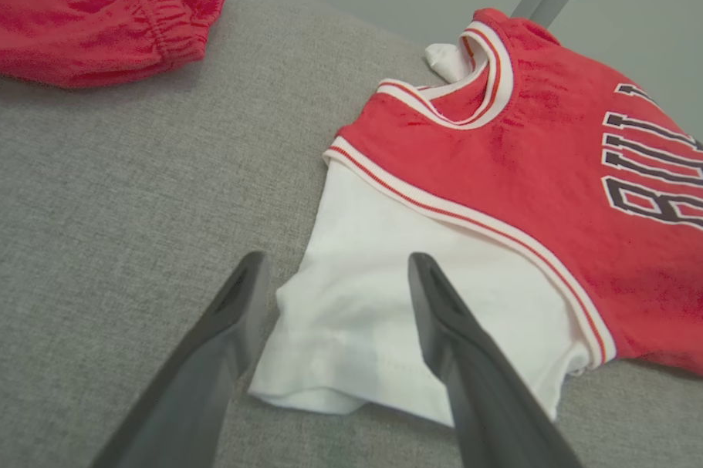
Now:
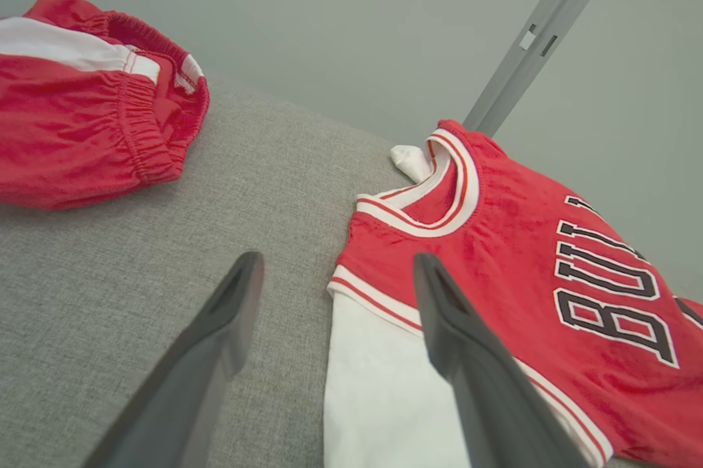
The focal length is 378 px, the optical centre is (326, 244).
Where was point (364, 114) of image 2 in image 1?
[390, 25]
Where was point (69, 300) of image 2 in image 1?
[95, 180]
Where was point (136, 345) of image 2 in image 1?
[169, 226]
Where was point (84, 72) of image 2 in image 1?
out of view
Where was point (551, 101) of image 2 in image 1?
[599, 9]
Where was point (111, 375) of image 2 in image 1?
[146, 254]
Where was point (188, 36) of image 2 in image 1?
out of view
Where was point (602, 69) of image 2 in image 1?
out of view
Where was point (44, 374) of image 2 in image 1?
[76, 250]
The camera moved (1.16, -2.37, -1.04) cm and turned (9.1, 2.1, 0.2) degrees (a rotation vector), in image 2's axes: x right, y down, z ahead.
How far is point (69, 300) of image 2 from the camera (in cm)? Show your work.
Match in image 1: (95, 180)
Lens distortion: small
Without the rotation = (95, 180) rotated by (-9.1, -2.1, -0.2) degrees = (79, 241)
Parallax in y = 241 - 300 = -59 px
Pixels from centre = 241 - 244 = -3 px
Depth = (focal length * move down - pixels from centre * move ahead) / parallax = (378 * (-2.37) - (-3) * (-1.04)) / (-59) = (-895.86 - 3.12) / (-59) = -898.98 / (-59) = 15.2 cm
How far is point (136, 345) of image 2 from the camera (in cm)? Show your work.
Match in image 1: (169, 226)
Lens distortion: small
Without the rotation = (169, 226) rotated by (-9.1, -2.1, -0.2) degrees = (152, 287)
Parallax in y = 287 - 345 = -58 px
Pixels from centre = 287 - 244 = 43 px
Depth = (focal length * move down - pixels from centre * move ahead) / parallax = (378 * (-2.37) - 43 * (-1.04)) / (-58) = (-895.86 - (-44.72)) / (-58) = -851.14 / (-58) = 14.7 cm
